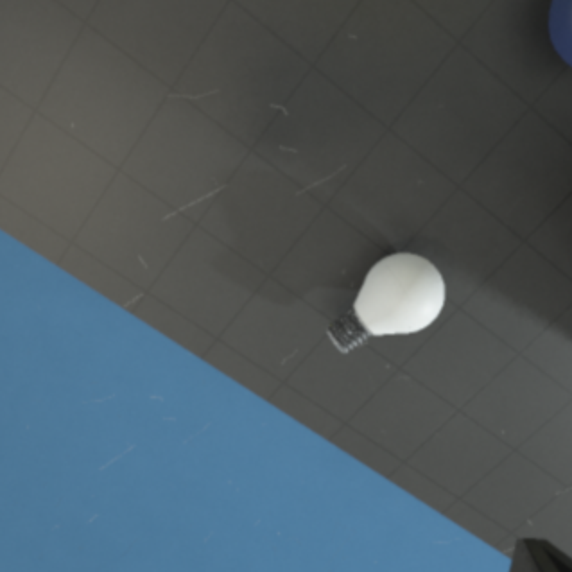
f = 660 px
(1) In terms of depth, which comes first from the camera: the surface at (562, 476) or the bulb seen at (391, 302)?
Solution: bulb seen at (391, 302)
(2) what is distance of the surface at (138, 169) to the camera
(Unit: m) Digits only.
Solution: 0.249
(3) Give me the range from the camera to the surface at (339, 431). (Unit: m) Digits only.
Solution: 0.298
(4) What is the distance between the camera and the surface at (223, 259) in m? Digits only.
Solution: 0.264
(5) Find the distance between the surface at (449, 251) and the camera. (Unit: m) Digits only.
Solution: 0.268
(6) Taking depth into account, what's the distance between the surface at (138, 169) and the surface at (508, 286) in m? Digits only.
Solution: 0.153
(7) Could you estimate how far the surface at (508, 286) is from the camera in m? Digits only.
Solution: 0.275
